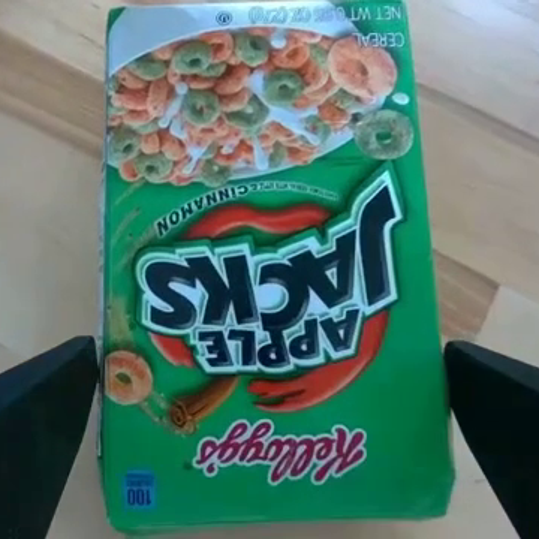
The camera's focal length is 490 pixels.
What is the distance that the fingertips are from the green cereal box seen at (274, 410) (millimeters)? Answer: Roughly 12 mm.
